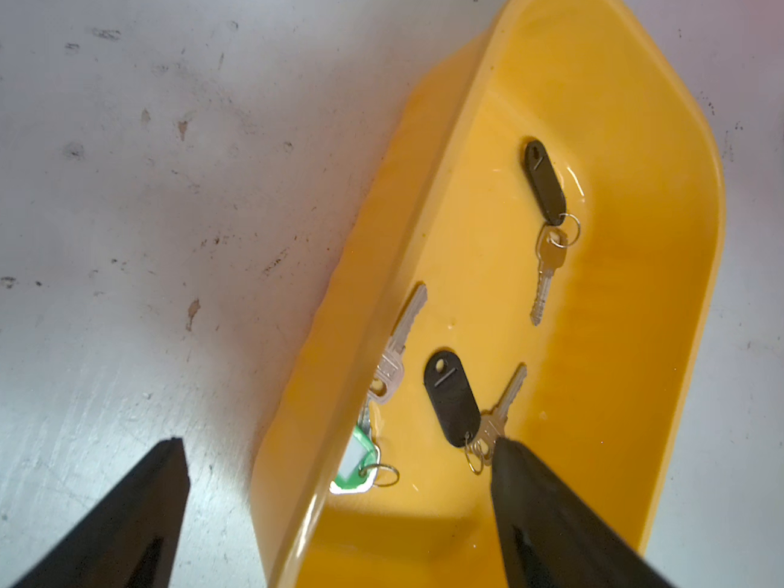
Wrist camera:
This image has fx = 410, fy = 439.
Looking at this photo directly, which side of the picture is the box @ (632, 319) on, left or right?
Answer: right
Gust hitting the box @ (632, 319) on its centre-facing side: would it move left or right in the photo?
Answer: right
